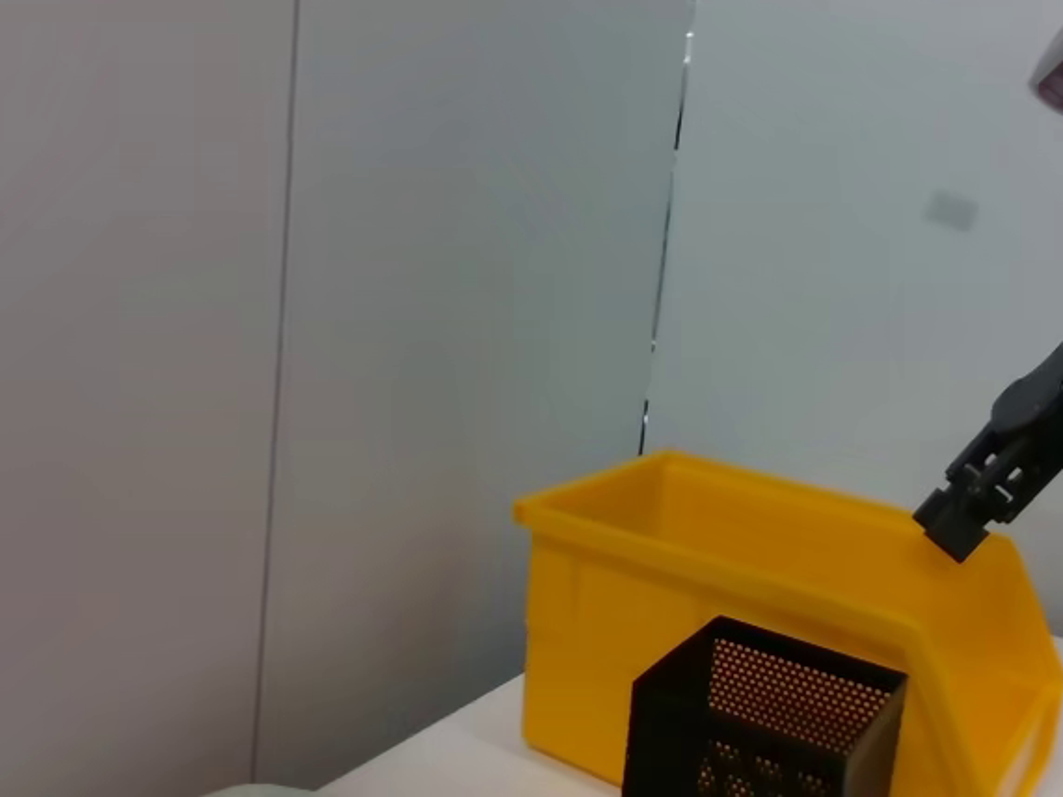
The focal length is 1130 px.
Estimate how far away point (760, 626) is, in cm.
41.4
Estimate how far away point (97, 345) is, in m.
0.409
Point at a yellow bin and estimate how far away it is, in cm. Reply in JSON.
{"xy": [713, 535], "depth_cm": 58.7}
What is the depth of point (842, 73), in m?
0.771
